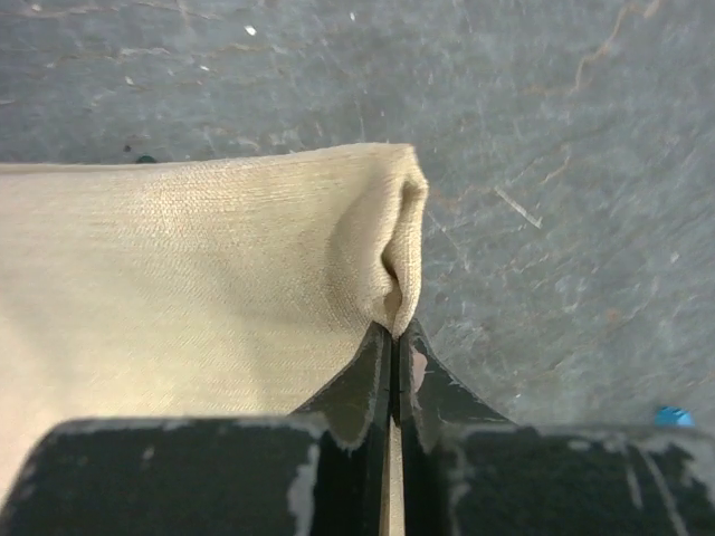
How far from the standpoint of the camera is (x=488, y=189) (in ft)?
1.612

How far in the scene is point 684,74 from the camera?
23.03 inches

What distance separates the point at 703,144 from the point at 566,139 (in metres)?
0.225

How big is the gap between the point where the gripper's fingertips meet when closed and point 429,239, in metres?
0.329

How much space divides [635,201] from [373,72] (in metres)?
0.344

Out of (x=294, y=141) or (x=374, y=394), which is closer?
(x=374, y=394)

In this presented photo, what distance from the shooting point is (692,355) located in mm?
558

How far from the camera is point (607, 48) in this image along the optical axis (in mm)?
550

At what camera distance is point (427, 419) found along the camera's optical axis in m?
0.074

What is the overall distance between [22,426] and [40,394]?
0.015 meters

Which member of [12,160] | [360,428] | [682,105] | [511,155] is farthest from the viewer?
[682,105]

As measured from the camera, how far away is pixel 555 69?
1.726 feet

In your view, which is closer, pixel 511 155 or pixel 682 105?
pixel 511 155

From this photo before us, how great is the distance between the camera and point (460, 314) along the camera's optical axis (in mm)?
473

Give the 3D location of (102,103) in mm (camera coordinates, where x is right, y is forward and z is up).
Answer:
(-200, 398, 130)

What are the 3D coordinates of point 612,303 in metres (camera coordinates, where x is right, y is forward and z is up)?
(0.293, 0.528, -0.040)

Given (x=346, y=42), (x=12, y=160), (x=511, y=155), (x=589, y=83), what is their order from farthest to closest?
(x=589, y=83) > (x=511, y=155) > (x=346, y=42) > (x=12, y=160)

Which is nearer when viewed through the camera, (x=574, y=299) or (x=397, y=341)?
(x=397, y=341)

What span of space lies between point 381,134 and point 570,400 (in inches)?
13.55

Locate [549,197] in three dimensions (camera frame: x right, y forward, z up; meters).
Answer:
(0.210, 0.512, 0.078)

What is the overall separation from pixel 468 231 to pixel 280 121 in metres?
0.208

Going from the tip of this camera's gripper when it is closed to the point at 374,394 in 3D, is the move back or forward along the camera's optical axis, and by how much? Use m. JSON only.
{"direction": "back", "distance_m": 0.060}

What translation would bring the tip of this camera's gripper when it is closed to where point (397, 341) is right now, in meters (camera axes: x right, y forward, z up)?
(-0.002, -0.026, 0.000)

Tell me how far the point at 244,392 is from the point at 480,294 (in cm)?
33.6

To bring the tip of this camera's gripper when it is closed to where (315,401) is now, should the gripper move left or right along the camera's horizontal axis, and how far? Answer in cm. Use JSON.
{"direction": "left", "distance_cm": 2.0}

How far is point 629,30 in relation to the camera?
56.2 centimetres

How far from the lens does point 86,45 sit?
39.8 cm
